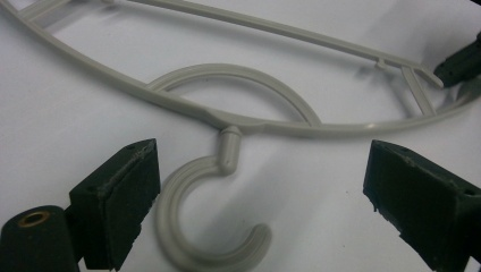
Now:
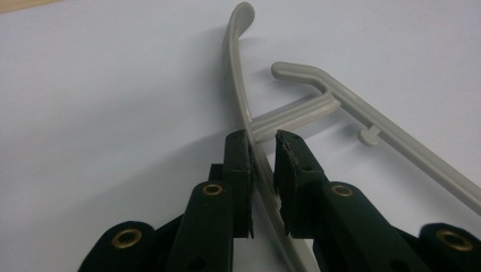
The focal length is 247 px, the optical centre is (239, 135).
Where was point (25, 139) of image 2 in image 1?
out of view
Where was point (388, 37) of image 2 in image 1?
out of view
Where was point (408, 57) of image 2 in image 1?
out of view
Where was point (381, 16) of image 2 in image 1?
out of view
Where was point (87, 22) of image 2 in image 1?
out of view
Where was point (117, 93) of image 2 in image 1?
out of view
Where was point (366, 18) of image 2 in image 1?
out of view
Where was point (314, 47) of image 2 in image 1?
out of view
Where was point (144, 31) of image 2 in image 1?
out of view
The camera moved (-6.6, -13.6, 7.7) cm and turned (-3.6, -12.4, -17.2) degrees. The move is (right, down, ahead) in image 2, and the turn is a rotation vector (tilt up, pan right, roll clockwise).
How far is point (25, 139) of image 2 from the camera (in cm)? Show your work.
Same point in image 1: out of view, so can't triangulate
Depth ≈ 11.5 cm
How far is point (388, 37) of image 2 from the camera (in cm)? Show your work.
Same point in image 1: out of view, so can't triangulate
Depth ≈ 17.4 cm
